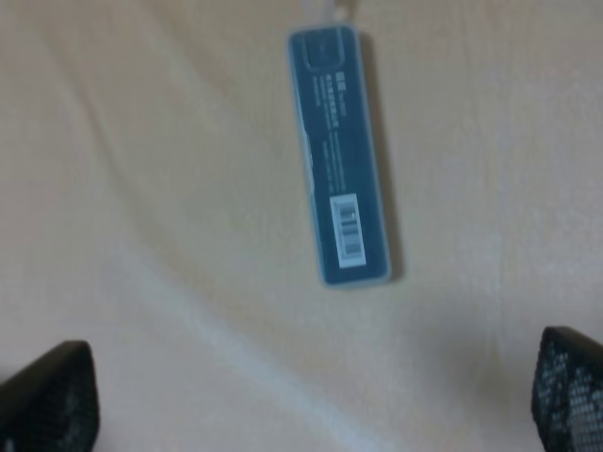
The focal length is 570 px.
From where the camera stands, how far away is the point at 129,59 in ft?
0.932

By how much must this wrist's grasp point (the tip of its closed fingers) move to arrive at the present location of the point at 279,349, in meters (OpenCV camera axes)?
(-0.014, 0.032, 0.166)

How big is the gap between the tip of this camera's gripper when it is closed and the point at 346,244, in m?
0.153

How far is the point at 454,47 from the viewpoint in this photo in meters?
0.286

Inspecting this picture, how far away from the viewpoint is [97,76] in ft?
0.931

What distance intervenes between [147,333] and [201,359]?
0.096 ft

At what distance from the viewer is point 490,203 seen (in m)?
0.286

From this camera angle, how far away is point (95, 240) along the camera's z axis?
0.284 metres

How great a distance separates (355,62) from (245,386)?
16.6cm

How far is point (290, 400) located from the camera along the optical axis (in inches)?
11.26

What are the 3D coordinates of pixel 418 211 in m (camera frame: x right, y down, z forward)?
(0.057, -0.008, 0.286)

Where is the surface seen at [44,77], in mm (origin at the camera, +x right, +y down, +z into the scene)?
(-127, -73, 284)

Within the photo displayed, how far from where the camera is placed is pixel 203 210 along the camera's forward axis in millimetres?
285

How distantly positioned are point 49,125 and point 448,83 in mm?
198

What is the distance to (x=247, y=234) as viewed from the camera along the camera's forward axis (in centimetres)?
28.5

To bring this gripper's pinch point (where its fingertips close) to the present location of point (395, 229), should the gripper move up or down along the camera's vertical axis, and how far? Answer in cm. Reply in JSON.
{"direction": "up", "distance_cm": 2.8}

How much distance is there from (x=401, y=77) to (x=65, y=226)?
0.181 m

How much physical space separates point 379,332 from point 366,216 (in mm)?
61

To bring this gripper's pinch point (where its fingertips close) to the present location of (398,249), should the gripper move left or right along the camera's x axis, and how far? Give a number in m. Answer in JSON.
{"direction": "right", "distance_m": 0.045}

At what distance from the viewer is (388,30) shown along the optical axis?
286 millimetres

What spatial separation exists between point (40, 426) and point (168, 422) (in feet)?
0.677

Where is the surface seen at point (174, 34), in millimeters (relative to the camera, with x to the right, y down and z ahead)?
(-63, -95, 284)
